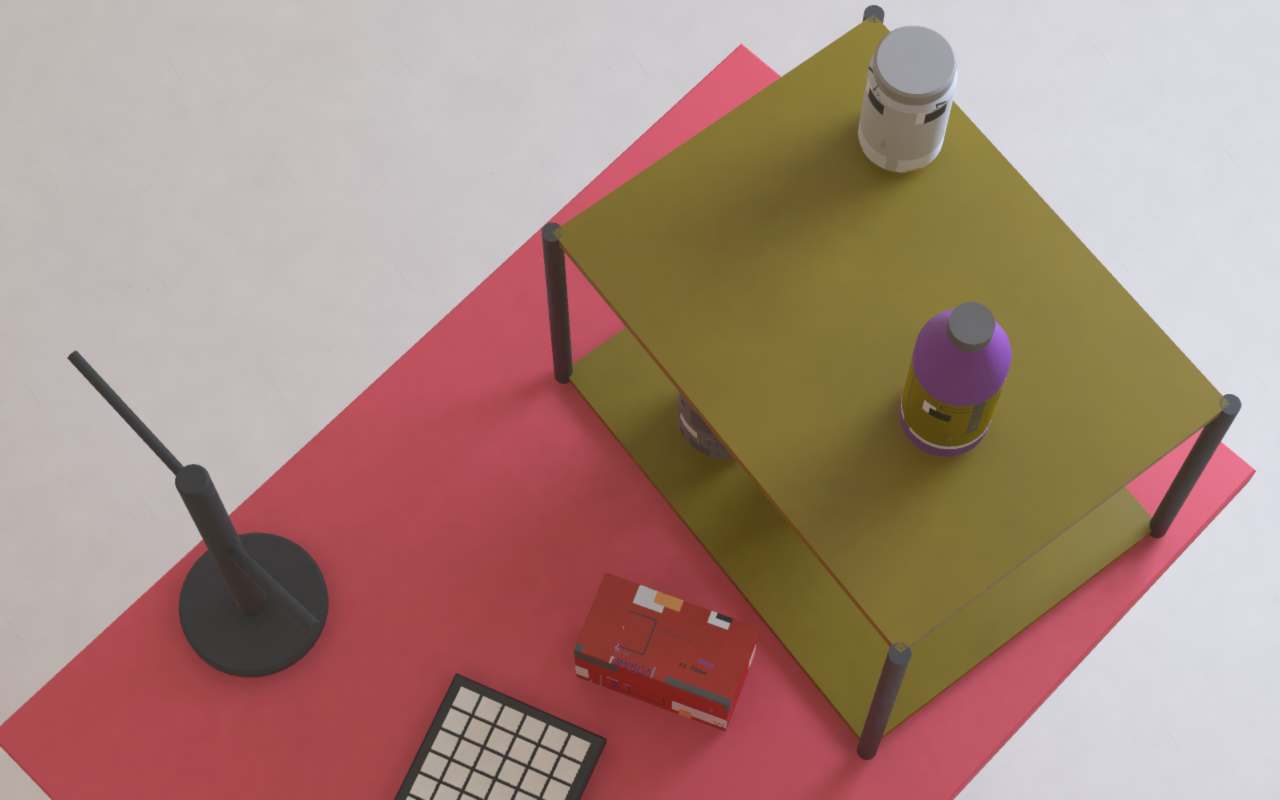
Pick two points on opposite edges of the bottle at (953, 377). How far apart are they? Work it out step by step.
Actual size ≈ 6.1 cm
Edge pixels: (910, 366), (1000, 390)
Apparent size = √((1000 - 910)² + (390 - 366)²) = 93 px
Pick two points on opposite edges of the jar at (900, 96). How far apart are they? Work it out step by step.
Actual size ≈ 6.1 cm
Edge pixels: (865, 88), (950, 108)
Apparent size = √((950 - 865)² + (108 - 88)²) = 87 px
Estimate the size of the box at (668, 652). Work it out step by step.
Actual size ≈ 12.9 cm
Edge pixels: (585, 622), (744, 680)
Apparent size = √((744 - 585)² + (680 - 622)²) = 169 px
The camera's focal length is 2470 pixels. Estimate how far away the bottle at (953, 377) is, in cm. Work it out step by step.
Depth = focal length × actual size / apparent size = 2470 × 6.1 / 93 = 162.0 cm
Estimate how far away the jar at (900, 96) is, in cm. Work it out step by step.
Depth = focal length × actual size / apparent size = 2470 × 6.1 / 87 = 173.2 cm
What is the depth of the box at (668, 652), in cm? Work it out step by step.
Depth = focal length × actual size / apparent size = 2470 × 12.9 / 169 = 188.5 cm
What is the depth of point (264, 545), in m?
1.98
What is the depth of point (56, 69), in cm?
323.6
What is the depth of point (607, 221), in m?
1.80
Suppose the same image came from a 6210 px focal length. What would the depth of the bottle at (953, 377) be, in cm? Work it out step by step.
Depth = focal length × actual size / apparent size = 6210 × 6.1 / 93 = 407.3 cm
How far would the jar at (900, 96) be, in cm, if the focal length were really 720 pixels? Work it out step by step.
Depth = focal length × actual size / apparent size = 720 × 6.1 / 87 = 50.5 cm
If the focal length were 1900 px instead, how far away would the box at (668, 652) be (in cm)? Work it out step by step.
Depth = focal length × actual size / apparent size = 1900 × 12.9 / 169 = 145.0 cm
